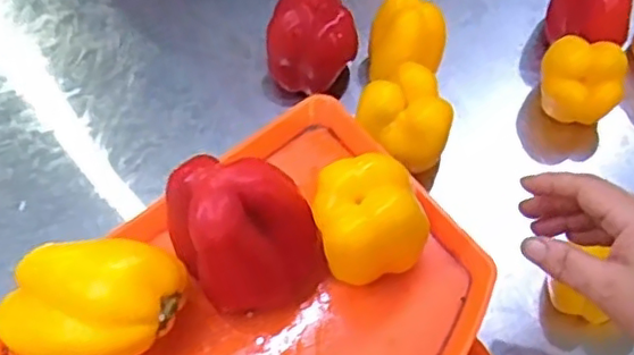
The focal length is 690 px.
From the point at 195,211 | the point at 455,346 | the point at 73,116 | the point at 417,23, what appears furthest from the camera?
the point at 73,116

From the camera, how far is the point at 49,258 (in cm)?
39.9

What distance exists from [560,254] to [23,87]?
1.738 feet

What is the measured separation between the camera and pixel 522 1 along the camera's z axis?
712 mm

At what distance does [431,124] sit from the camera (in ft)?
1.861

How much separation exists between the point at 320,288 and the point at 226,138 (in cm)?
22.6

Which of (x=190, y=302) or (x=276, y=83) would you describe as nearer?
(x=190, y=302)

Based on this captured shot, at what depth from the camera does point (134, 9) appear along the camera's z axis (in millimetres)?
743

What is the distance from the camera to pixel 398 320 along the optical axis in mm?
440

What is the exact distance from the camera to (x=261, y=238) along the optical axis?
392 millimetres

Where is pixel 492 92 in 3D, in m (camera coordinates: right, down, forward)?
(0.178, -0.086, 0.691)

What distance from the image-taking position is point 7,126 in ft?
2.202

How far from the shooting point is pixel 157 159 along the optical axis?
0.635m

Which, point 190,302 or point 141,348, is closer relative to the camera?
point 141,348

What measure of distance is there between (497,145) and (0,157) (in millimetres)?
465

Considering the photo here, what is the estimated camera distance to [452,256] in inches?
18.00

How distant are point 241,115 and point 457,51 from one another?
225 millimetres

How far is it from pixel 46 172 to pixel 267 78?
21.6 centimetres

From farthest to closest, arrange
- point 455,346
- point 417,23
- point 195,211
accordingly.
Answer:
point 417,23
point 455,346
point 195,211

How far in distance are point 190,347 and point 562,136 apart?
41.3cm

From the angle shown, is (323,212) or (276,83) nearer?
(323,212)

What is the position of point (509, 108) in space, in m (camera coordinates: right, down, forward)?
(0.198, -0.071, 0.700)

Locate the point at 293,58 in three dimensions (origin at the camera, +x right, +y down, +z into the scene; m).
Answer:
(-0.019, -0.105, 0.629)
